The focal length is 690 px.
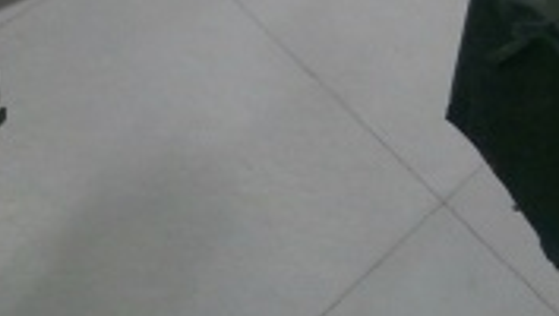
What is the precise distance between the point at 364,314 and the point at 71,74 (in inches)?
3.08

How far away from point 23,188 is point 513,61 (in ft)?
0.31

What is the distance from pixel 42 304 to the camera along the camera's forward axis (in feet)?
0.42

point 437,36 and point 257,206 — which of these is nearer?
point 257,206

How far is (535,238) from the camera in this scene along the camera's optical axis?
0.15 metres

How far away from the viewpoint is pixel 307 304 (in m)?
0.14

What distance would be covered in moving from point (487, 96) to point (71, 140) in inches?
3.25

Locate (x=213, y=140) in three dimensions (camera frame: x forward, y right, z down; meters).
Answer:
(0.146, -0.014, -0.004)

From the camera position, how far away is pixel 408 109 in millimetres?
155

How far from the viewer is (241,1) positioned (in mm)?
160

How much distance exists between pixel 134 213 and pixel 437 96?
0.07 m

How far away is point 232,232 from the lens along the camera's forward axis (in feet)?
0.46

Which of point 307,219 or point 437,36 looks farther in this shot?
point 437,36

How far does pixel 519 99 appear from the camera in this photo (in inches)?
3.79

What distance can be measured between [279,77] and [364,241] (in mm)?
40

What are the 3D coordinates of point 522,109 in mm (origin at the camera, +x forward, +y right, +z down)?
(96, 32, -7)

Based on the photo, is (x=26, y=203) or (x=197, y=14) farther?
(x=197, y=14)

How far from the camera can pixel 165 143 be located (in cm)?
14.4

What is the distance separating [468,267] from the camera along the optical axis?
143 millimetres

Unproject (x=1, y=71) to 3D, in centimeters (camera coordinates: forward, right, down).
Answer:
(14.4, -6.2, -1.9)
